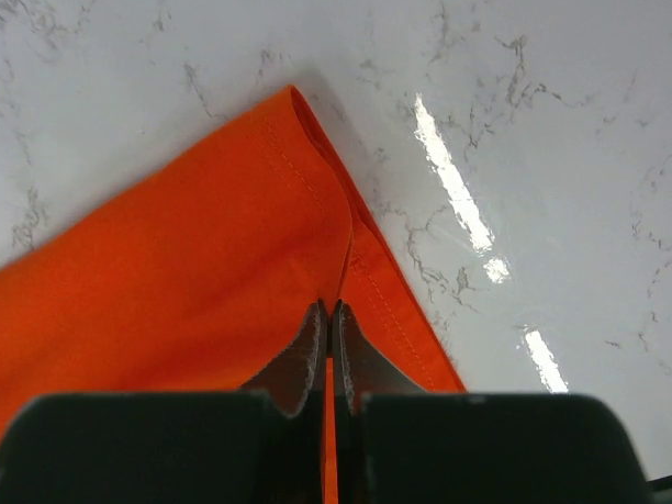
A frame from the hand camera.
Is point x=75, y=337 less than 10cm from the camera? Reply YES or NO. NO
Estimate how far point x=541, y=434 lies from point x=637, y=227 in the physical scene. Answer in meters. ~0.189m
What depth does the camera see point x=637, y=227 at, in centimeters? ~18.2cm
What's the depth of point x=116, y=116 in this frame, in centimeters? ~17.9cm
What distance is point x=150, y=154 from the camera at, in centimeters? ~18.5cm
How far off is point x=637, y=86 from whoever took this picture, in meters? ~0.159m
